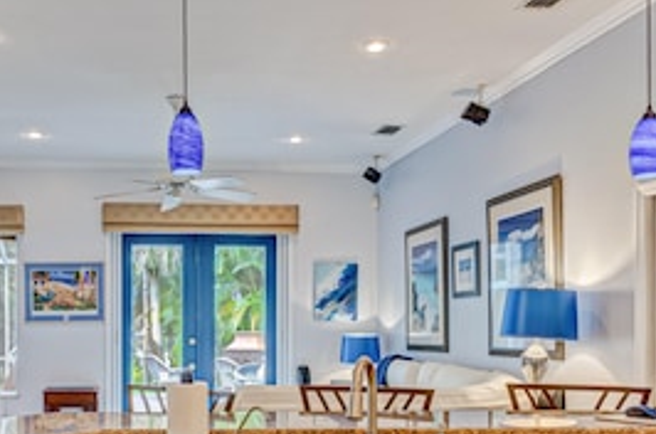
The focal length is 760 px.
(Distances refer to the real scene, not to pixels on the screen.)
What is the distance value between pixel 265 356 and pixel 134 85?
339 cm

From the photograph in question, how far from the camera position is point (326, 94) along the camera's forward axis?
213 inches

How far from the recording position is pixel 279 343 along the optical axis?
24.3 feet

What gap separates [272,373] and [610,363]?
3805mm

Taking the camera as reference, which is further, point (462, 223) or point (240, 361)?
point (240, 361)

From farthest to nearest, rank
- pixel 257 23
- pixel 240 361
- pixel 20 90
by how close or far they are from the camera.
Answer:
pixel 240 361 → pixel 20 90 → pixel 257 23

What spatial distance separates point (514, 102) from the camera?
5.32m

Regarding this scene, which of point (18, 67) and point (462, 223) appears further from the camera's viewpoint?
point (462, 223)

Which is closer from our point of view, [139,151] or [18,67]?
[18,67]

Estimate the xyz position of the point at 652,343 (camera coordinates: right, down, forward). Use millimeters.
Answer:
(1502, 633, 3955)

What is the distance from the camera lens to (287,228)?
741 centimetres

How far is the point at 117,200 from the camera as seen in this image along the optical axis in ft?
22.9

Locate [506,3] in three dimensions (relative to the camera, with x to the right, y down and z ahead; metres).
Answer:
(0.81, -1.00, 4.10)

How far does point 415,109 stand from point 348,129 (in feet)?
2.13

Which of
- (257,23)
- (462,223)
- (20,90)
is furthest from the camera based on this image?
(462,223)

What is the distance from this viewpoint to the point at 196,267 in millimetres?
7313

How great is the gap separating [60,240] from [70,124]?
4.97 ft

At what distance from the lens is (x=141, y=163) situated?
7.20 m

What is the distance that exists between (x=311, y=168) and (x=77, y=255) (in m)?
2.42

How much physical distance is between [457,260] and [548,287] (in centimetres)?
137

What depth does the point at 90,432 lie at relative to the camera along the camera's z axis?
204cm

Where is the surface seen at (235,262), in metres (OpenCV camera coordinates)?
(-0.93, 0.46, 7.46)

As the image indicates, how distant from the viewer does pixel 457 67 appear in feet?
16.6
